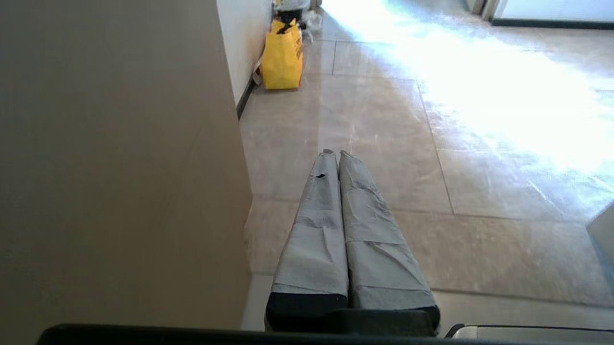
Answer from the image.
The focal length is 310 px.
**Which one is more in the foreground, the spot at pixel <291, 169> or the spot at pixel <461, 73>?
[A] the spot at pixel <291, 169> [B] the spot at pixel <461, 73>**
[A] the spot at pixel <291, 169>

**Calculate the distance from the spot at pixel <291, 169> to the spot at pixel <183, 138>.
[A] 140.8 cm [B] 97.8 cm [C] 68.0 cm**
[C] 68.0 cm

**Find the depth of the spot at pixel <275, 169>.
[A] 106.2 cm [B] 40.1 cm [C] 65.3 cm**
[A] 106.2 cm

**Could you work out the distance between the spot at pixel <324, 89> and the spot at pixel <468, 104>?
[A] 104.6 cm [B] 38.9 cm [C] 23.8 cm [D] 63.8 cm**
[D] 63.8 cm

